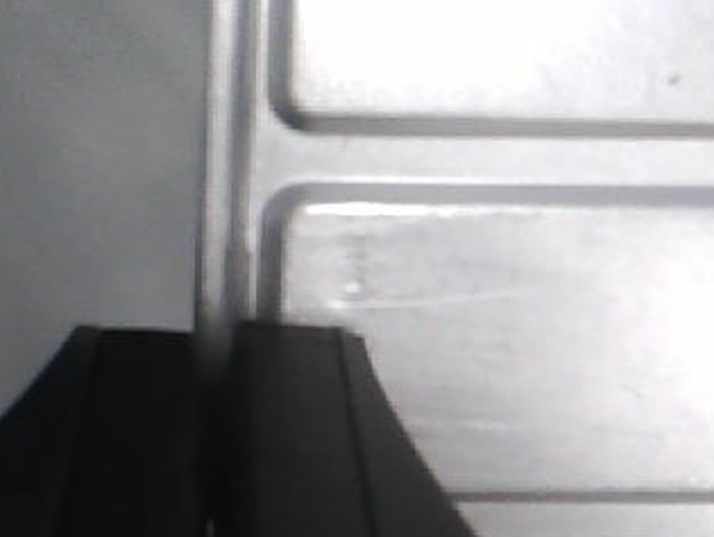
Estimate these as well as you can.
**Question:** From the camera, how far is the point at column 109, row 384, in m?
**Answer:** About 0.101 meters.

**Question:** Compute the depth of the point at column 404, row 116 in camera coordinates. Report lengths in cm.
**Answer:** About 14.7 centimeters.

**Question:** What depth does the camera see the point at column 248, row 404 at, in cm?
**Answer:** About 9.9 centimeters.

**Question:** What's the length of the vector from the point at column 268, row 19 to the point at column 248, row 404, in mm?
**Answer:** About 54 millimeters.

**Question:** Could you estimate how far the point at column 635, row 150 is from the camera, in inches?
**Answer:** About 6.0 inches.

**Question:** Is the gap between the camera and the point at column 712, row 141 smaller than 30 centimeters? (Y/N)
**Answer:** Y.

